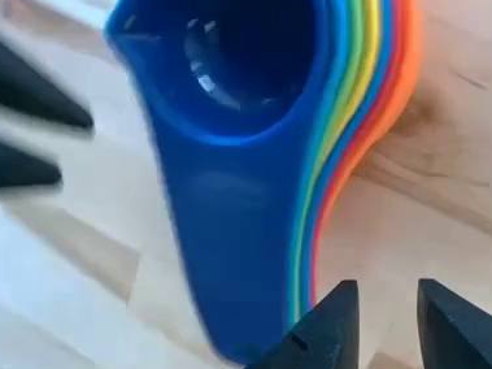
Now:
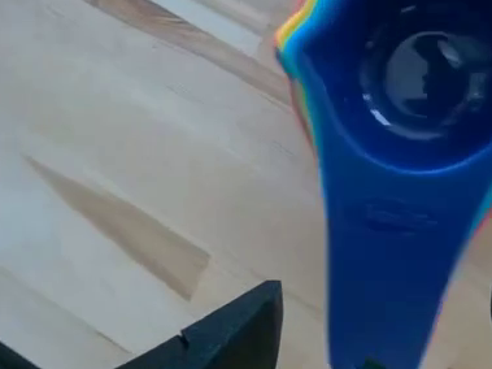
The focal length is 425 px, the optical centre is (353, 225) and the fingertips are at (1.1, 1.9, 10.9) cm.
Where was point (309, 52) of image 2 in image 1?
[122, 34]
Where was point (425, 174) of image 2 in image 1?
[241, 142]
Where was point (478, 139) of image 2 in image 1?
[289, 103]
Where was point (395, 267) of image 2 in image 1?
[243, 242]
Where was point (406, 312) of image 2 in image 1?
[265, 288]
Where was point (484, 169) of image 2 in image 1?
[295, 132]
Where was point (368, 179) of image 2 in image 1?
[195, 154]
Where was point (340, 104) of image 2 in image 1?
[167, 81]
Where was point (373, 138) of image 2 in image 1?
[198, 111]
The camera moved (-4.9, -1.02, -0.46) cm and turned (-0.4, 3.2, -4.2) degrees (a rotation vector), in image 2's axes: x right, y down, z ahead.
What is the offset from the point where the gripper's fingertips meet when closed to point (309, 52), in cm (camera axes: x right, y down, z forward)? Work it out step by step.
Same point in image 1: (122, 34)
Lens distortion: small
Corrected for the turn = (122, 34) rotated by (0.4, -3.2, 4.2) degrees = (105, 6)
Disparity in x = 105 - 309 = -204 px
Pixels from centre = 105 - 353 = -248 px
Depth = (focal length * move right - pixels from centre * move ahead) / disparity = (425 * (-4.9) - (-248) * (-0.46)) / (-204) = (-2082.5 - 114.08) / (-204) = -2196.58 / (-204) = 10.8 cm
Right of the camera = (x - centre x) * depth / focal length = (309 - 353) * 10.8 / 425 = -1.1 cm
Down from the camera = (y - centre y) * depth / focal length = (52 - 225) * 10.8 / 425 = -4.4 cm
From the fingertips = (right, down, depth) - fingertips = (-1.1, -4.4, 10.8) - (1.1, 1.9, 10.9) = (-2.2, -6.3, -0.1) cm
Would closing now pinch that exact spot? no
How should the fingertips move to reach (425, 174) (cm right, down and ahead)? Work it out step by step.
Same point in image 1: (241, 142)
Lens distortion: small
Corrected for the turn = (241, 142) rotated by (0.4, -3.2, 4.2) degrees = (222, 129)
Disparity in x = 222 - 425 = -203 px
Pixels from centre = 222 - 353 = -131 px
Depth = (focal length * move right - pixels from centre * move ahead) / disparity = (425 * (-4.9) - (-131) * (-0.46)) / (-203) = (-2082.5 - 60.26) / (-203) = -2142.76 / (-203) = 10.6 cm
Right of the camera = (x - centre x) * depth / focal length = (425 - 353) * 10.6 / 425 = 1.8 cm
Down from the camera = (y - centre y) * depth / focal length = (174 - 225) * 10.6 / 425 = -1.3 cm
From the fingertips = (right, down, depth) - fingertips = (1.8, -1.3, 10.6) - (1.1, 1.9, 10.9) = (0.7, -3.2, -0.3) cm
Would closing now pinch that exact spot? no
